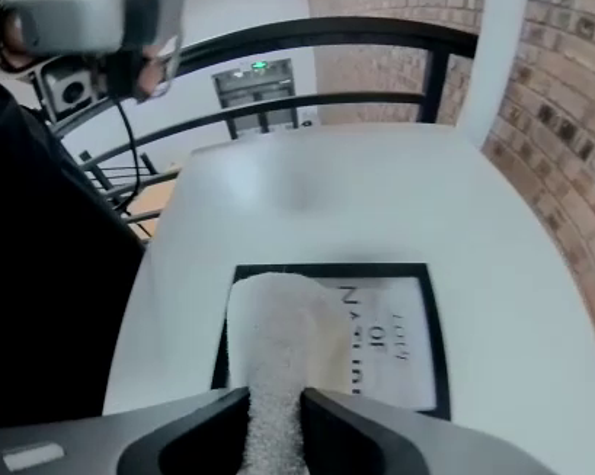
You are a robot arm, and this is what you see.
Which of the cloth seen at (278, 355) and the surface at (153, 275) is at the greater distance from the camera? surface at (153, 275)
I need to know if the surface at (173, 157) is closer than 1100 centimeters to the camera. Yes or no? Yes
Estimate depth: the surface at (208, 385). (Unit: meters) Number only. 0.153
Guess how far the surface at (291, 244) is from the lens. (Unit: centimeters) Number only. 25.3
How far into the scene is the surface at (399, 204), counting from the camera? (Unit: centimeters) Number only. 28.4
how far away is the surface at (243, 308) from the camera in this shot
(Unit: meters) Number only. 0.122
